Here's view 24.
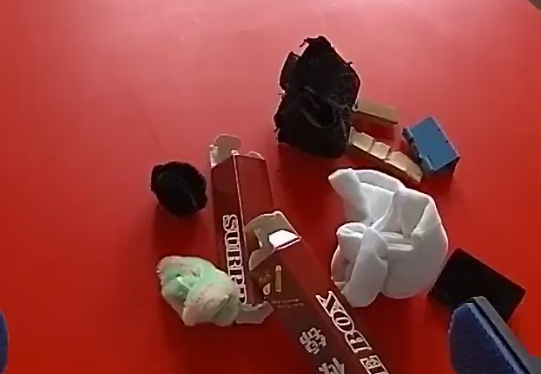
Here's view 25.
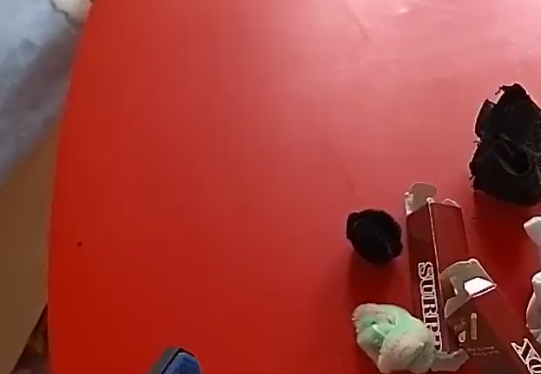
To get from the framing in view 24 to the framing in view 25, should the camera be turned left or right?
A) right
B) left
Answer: B
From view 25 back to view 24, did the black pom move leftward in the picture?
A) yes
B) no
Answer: A
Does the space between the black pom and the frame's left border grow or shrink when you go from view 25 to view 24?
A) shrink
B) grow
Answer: A
